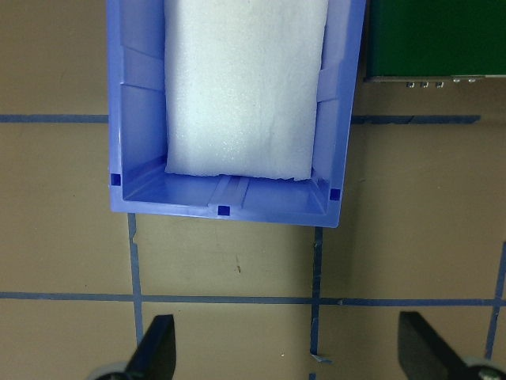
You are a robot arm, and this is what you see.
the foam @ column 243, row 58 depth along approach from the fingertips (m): 0.243
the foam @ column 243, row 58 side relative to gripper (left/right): left
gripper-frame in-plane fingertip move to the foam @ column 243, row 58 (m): left 0.027; up 0.169
